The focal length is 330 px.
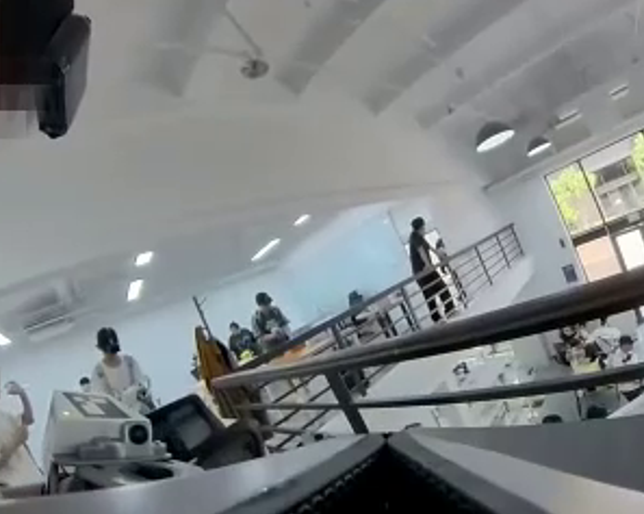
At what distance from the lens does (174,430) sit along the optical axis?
27.11 inches

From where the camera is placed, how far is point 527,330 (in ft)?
2.069

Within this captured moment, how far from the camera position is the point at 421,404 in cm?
91.1

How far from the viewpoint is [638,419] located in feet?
1.304

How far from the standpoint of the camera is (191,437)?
713 millimetres

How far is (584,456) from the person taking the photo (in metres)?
0.410

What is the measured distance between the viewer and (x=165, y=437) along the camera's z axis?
2.197ft

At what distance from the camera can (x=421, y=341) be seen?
0.844 metres
